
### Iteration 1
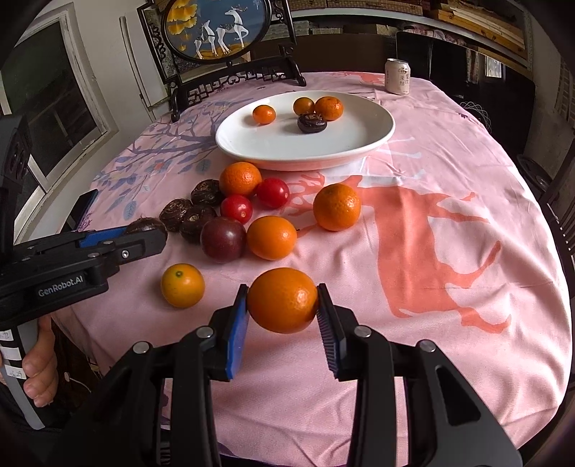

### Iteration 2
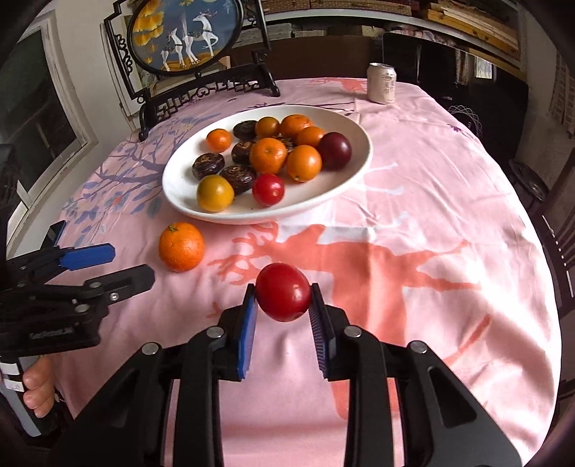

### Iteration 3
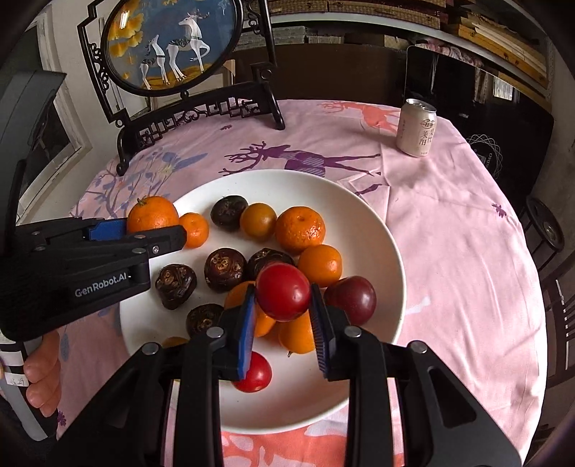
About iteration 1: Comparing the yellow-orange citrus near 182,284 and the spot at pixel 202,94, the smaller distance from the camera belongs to the yellow-orange citrus near 182,284.
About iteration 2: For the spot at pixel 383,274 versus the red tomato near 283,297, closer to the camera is the red tomato near 283,297.
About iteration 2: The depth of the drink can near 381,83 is 34.7 centimeters.
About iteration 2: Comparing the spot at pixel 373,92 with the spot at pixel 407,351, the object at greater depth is the spot at pixel 373,92.
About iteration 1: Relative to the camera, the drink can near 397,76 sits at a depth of 36.6 centimeters.
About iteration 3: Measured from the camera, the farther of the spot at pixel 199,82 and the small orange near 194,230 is the spot at pixel 199,82.
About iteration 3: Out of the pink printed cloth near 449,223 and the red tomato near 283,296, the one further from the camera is the pink printed cloth.
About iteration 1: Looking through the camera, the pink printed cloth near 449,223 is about 16.5 centimeters away.
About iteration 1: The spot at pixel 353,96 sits 31.7 centimeters from the camera.
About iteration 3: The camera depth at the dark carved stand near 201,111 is 40.5 centimeters.
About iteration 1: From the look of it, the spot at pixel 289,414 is 9.8 centimeters from the camera.
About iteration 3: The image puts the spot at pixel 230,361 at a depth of 6.6 centimeters.
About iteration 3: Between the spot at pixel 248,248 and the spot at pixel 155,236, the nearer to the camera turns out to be the spot at pixel 155,236.
